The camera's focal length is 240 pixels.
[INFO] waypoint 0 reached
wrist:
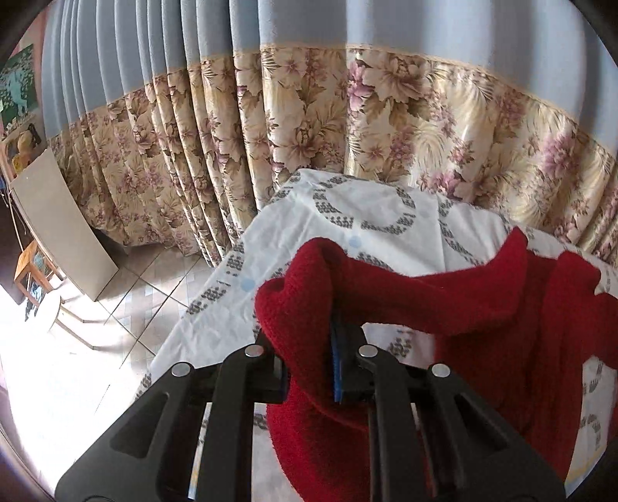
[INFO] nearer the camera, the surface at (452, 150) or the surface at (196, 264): The surface at (452, 150)
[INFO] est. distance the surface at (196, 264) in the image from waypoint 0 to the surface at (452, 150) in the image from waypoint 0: 128.1 cm
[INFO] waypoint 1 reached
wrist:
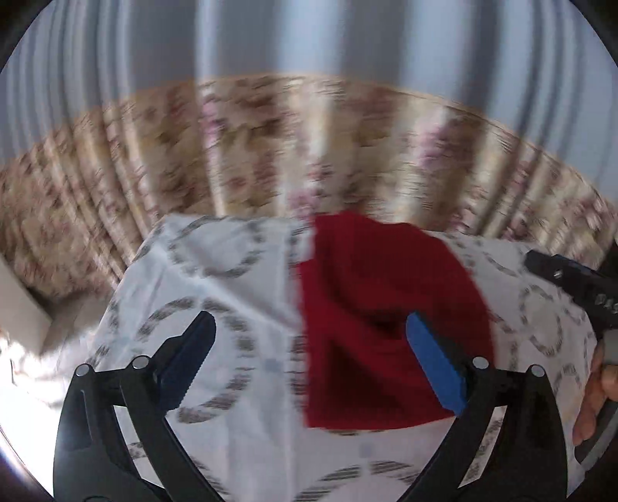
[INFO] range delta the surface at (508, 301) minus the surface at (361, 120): -12.9 cm
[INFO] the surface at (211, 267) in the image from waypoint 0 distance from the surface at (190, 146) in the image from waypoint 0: 73.6 cm
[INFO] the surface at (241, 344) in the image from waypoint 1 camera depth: 25.8 cm
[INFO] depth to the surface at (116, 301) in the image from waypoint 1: 27.1 cm
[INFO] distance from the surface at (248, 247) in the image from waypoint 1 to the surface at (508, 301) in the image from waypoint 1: 47.1 cm
